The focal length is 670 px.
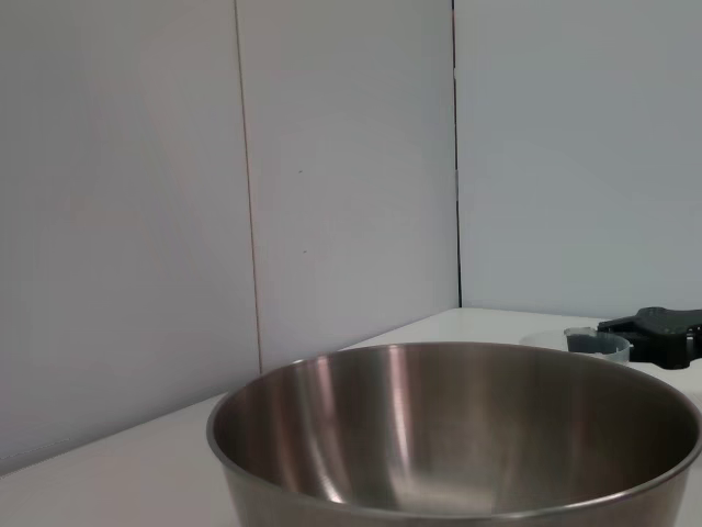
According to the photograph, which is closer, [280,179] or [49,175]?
[49,175]

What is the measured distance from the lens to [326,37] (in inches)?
29.02

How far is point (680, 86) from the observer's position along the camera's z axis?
2.471 feet

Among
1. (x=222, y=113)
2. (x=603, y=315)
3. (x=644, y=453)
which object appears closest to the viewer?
(x=644, y=453)

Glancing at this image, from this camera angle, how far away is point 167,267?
0.593 meters

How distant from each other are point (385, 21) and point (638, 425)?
0.621m

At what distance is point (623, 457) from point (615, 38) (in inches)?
24.08

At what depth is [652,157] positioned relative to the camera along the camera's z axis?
0.782 m

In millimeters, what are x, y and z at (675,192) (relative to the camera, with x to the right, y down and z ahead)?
(379, -84, 772)

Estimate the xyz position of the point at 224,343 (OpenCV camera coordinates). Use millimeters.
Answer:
(-115, 74, 646)

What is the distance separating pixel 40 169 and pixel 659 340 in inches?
18.52

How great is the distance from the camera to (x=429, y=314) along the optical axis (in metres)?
0.916

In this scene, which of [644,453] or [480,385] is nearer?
[644,453]

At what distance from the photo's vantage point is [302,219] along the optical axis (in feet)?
2.365

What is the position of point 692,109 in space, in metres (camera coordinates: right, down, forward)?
(0.387, -0.174, 0.748)

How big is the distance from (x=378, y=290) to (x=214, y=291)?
10.06 inches

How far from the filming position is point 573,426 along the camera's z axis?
0.367 metres

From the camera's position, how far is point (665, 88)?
76.4 cm

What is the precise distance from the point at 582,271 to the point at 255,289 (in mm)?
432

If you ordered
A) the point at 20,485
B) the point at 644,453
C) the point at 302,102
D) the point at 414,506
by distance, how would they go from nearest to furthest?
the point at 644,453
the point at 414,506
the point at 20,485
the point at 302,102

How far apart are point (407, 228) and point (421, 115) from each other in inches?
5.96

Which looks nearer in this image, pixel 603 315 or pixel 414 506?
pixel 414 506

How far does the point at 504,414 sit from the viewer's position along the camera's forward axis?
15.67 inches
